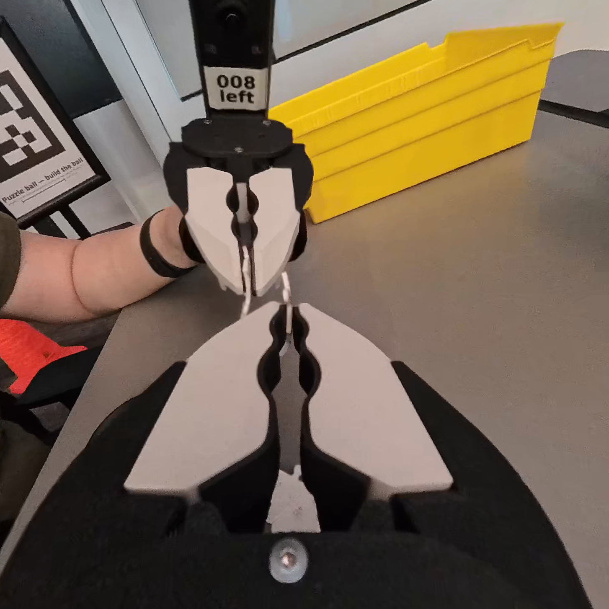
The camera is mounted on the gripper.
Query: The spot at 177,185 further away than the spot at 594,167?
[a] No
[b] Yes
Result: [a] No
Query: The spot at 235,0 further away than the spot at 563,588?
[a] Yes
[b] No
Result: [a] Yes
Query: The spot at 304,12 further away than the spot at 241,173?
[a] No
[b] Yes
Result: [b] Yes
